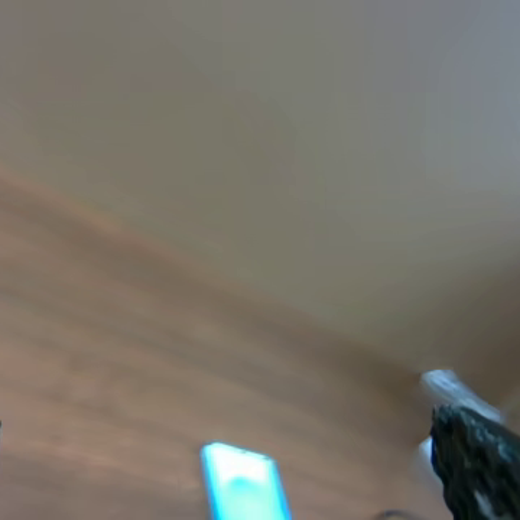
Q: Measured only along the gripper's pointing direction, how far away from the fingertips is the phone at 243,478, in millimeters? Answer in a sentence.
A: Along where the gripper points, the separation between its tips and the phone at 243,478 is 191 millimeters.
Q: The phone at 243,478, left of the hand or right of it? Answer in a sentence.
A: The lateral correction needed for the phone at 243,478 is to the right.
